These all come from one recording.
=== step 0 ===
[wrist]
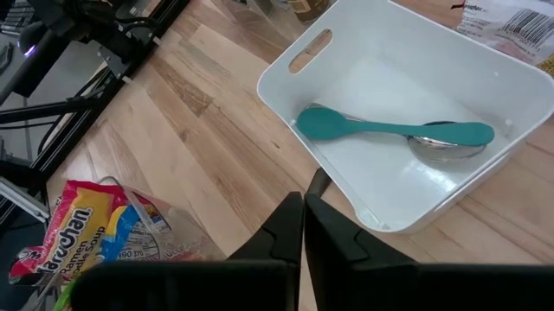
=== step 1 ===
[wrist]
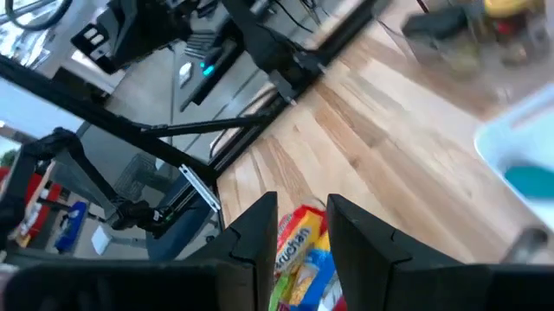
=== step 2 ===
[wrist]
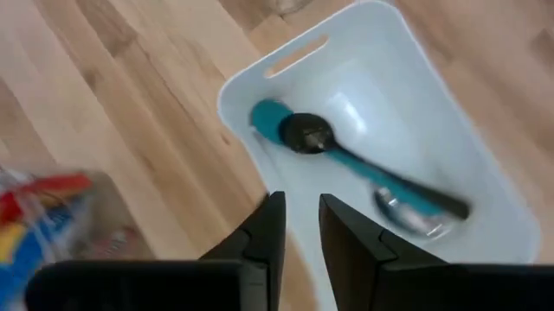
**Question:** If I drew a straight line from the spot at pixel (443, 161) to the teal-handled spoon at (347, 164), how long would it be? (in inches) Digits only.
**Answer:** 3.0

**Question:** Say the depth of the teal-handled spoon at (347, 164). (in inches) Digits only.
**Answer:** 9.7

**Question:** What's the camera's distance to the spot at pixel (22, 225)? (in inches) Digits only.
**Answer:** 8.1

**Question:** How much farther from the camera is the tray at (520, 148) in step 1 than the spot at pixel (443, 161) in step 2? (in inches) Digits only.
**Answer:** 3.4

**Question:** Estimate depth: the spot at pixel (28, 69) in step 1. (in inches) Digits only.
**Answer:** 20.9

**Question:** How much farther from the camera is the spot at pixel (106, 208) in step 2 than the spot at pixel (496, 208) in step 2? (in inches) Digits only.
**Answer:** 4.9

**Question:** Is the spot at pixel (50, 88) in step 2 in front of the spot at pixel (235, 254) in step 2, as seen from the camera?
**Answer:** No

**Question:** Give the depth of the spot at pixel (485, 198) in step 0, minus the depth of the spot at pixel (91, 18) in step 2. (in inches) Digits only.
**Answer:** -3.9

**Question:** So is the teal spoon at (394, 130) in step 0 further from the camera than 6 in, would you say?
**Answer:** Yes

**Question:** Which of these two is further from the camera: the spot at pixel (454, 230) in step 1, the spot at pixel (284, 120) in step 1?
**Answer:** spot at pixel (284, 120) in step 1

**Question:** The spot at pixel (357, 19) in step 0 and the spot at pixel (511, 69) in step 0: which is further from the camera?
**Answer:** spot at pixel (357, 19) in step 0

